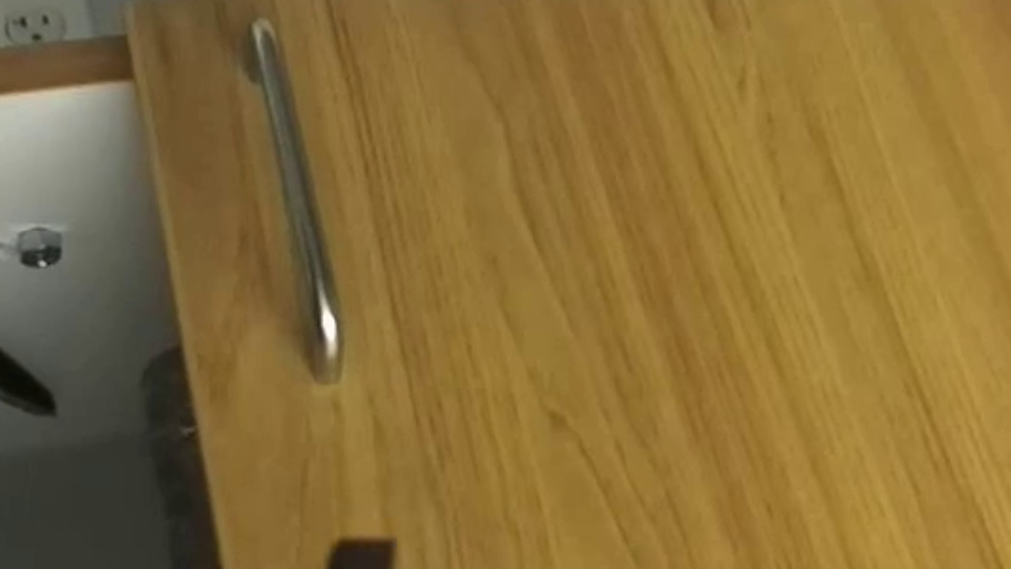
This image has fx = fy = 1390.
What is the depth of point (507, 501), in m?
0.37
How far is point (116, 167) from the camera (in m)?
0.47
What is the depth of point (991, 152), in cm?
44.0
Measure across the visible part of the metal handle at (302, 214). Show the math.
Real size ~ 10.6 cm
Opposite edges: (267, 19), (332, 382)
Size in pixels = sqrt((332 - 267)**2 + (382 - 19)**2) = 369 px
